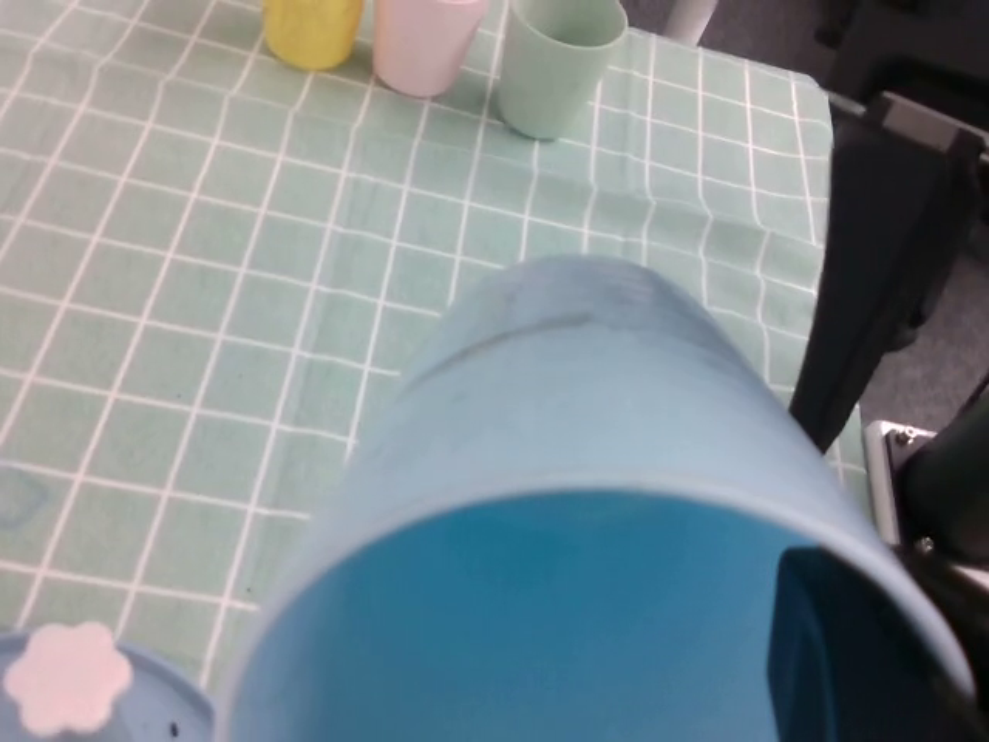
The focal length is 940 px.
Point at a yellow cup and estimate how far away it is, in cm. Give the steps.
Location: (312, 30)
Endpoints: (265, 35), (356, 35)
Size in pixels = 356 − 265 = 91 px
Real size ≈ 5.9 cm
Distance from the camera = focal length × real size ÷ size in pixels = 940 × 5.9 ÷ 91 = 60.9 cm
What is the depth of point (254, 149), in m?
0.583
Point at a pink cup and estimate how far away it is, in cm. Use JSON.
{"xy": [422, 42], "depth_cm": 60.7}
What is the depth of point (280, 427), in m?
0.476
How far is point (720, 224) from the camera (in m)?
0.648
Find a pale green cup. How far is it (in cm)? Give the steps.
Location: (563, 64)
Endpoints: (502, 57), (601, 74)
Size in pixels = √((601 − 502)² + (74 − 57)²) = 100 px
Real size ≈ 6.6 cm
Distance from the camera = focal length × real size ÷ size in pixels = 940 × 6.6 ÷ 100 = 62.0 cm
